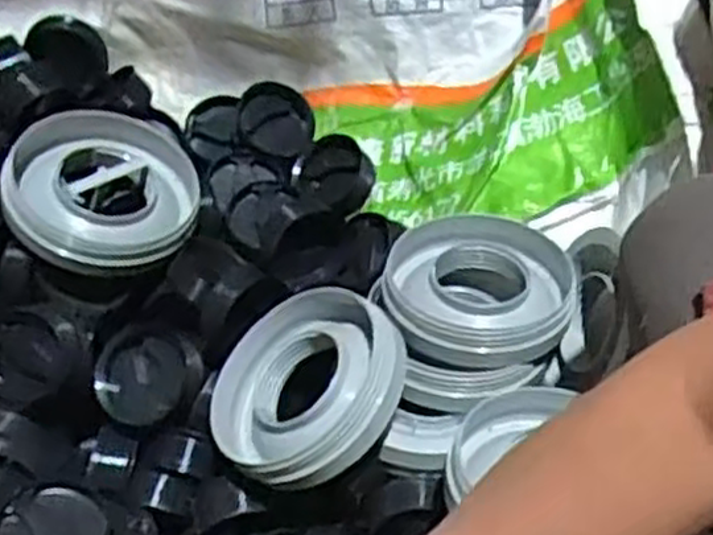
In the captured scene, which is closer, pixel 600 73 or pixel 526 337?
pixel 526 337

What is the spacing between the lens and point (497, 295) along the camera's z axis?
2.309 feet

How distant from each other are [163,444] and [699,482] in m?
0.437

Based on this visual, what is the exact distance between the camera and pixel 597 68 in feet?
2.477

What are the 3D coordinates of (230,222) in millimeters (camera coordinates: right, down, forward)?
(-103, -37, 812)

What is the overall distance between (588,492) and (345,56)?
60.6 centimetres

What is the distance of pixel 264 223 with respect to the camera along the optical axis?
0.769 m

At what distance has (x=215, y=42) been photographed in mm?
897

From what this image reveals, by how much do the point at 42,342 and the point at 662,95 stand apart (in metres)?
0.480

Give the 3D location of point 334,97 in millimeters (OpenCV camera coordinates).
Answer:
(-19, -156, 885)

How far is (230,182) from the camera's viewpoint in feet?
2.724

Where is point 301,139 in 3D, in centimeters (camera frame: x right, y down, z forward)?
(-4.7, -11.2, 85.5)

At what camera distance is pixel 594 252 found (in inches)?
26.13

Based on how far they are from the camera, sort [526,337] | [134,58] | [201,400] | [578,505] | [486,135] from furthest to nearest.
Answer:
[134,58], [486,135], [201,400], [526,337], [578,505]

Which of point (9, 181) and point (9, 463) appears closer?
point (9, 463)

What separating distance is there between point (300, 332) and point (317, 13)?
0.347m

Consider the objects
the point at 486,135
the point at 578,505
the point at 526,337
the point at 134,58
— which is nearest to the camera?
the point at 578,505

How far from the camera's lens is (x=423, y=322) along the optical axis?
2.083 ft

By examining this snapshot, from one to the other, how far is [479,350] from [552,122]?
0.792 ft

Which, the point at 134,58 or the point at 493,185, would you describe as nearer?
the point at 493,185

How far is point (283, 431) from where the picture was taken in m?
0.629

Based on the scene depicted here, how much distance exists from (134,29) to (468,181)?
0.351 metres

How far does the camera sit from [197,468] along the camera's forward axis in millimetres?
672
